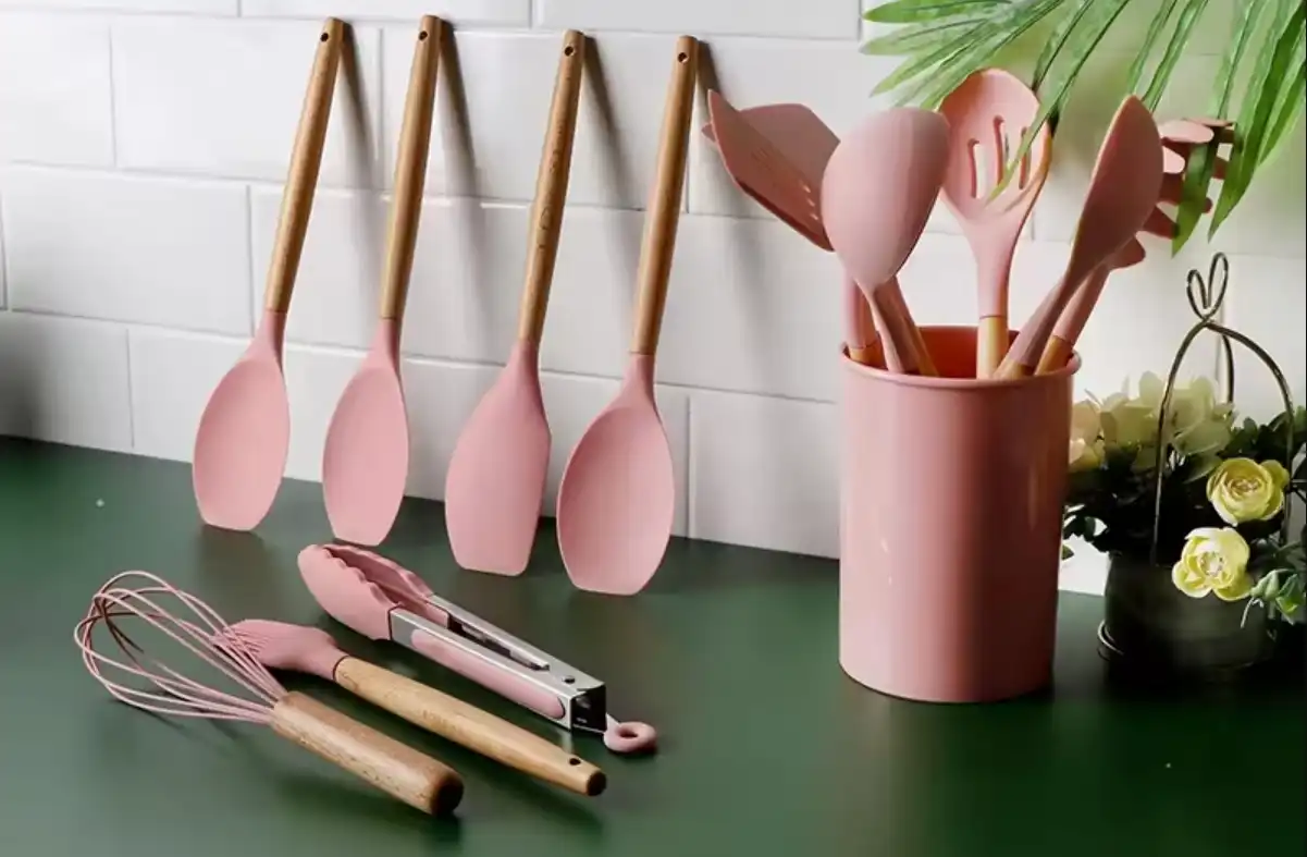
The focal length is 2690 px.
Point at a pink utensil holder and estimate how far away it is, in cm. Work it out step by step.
Location: (951, 526)
Endpoints: (947, 701), (957, 327)
Apparent size = √((957 - 947)² + (701 - 327)²) = 374 px
Physical size ≈ 18.5 cm
Depth = focal length × physical size / apparent size = 2690 × 18.5 / 374 = 133.1 cm
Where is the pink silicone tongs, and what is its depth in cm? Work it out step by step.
Location: (459, 641)
Endpoints: (299, 555), (652, 744)
Apparent size = √((652 - 299)² + (744 - 555)²) = 400 px
Physical size ≈ 20.6 cm
Depth = focal length × physical size / apparent size = 2690 × 20.6 / 400 = 138.5 cm
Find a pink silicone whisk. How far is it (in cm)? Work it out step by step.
Location: (248, 684)
Endpoints: (86, 611), (460, 799)
Apparent size = √((460 - 86)² + (799 - 611)²) = 419 px
Physical size ≈ 21.1 cm
Depth = focal length × physical size / apparent size = 2690 × 21.1 / 419 = 135.5 cm
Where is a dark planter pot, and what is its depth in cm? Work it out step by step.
Location: (1178, 625)
Endpoints: (1104, 599), (1269, 656)
Apparent size = √((1269 - 1104)² + (656 - 599)²) = 175 px
Physical size ≈ 9.0 cm
Depth = focal length × physical size / apparent size = 2690 × 9.0 / 175 = 138.3 cm
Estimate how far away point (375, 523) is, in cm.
159.4
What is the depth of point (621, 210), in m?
1.559
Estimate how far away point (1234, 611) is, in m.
1.371
